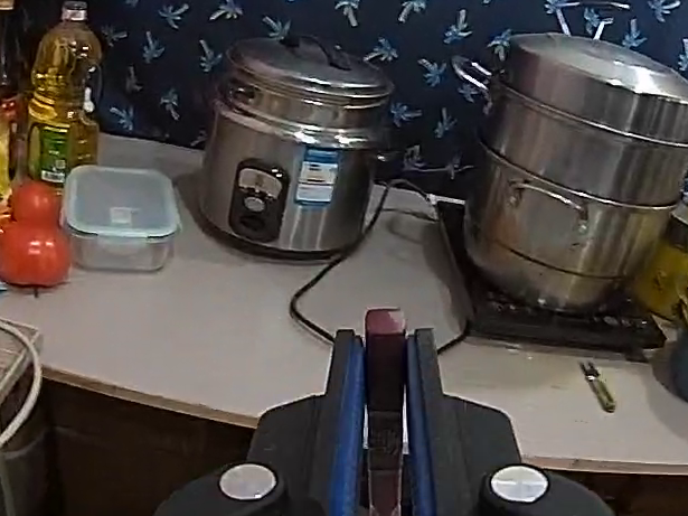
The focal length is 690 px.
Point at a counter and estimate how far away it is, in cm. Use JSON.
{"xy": [228, 329], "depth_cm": 74.6}
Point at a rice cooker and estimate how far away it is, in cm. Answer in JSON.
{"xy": [298, 160], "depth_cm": 85.7}
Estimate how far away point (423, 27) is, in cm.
109.2
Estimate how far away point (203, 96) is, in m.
1.161
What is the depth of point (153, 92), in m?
1.166
